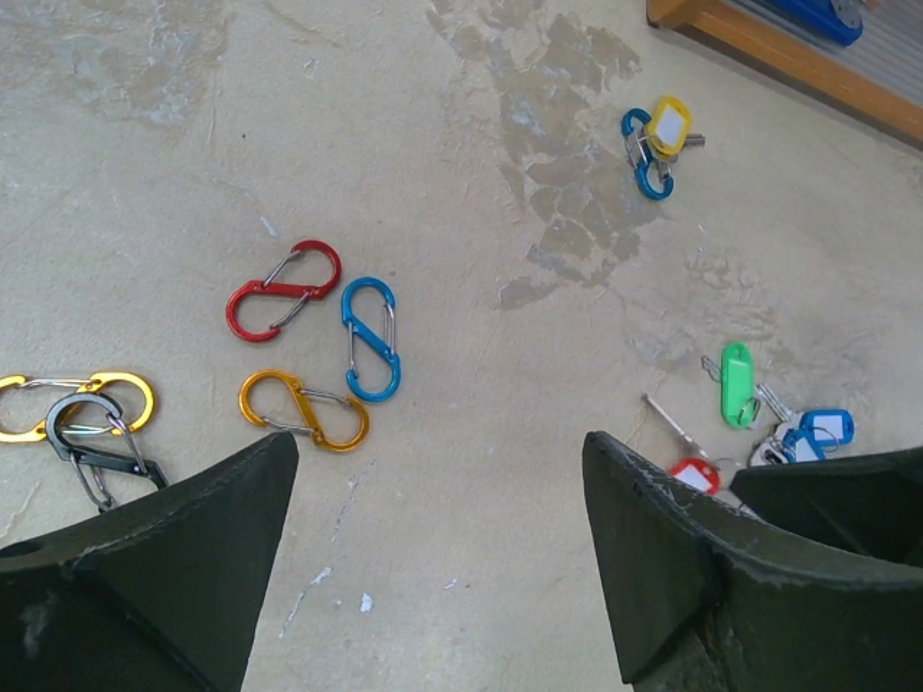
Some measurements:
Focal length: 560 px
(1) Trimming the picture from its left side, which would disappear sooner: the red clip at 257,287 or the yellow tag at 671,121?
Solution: The red clip.
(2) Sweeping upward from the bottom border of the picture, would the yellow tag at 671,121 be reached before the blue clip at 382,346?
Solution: No.
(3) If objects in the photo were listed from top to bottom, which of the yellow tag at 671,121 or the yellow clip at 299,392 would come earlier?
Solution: The yellow tag.
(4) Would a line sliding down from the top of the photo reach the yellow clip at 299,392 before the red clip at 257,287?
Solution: No.
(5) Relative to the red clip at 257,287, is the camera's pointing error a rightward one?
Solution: Yes.
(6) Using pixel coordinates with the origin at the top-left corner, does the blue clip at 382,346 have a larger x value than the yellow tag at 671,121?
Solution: No.
